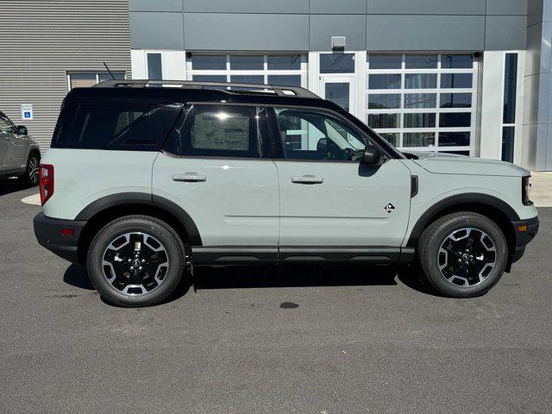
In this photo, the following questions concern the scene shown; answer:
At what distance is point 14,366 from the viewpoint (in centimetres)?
332

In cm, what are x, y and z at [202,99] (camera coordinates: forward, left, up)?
(441, 65, 95)

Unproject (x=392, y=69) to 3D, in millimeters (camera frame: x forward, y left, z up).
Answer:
(14758, -3436, 4075)

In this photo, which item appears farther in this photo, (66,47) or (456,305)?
(66,47)

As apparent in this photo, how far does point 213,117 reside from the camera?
4.41 m

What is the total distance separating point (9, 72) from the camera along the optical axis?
14.9 m

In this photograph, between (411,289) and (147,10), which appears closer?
(411,289)

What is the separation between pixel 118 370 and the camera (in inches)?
129

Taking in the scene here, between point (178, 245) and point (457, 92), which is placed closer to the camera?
point (178, 245)

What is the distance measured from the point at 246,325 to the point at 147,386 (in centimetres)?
112

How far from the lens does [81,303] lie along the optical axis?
4.58 metres

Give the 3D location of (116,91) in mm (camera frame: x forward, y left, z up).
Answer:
(4395, 1404, 1016)

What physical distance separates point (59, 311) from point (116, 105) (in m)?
1.87

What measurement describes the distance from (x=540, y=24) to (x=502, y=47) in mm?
1094

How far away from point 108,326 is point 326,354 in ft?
5.86

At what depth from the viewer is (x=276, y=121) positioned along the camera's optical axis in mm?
4465

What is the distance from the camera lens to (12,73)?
15.0 metres

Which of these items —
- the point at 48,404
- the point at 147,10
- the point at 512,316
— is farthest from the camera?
the point at 147,10

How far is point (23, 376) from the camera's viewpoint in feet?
10.5

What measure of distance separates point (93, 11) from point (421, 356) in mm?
14587

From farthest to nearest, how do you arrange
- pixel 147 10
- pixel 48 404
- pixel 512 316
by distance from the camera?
pixel 147 10 → pixel 512 316 → pixel 48 404

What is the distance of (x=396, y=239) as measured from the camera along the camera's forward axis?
14.8 feet

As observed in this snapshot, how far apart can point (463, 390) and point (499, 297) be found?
1975mm
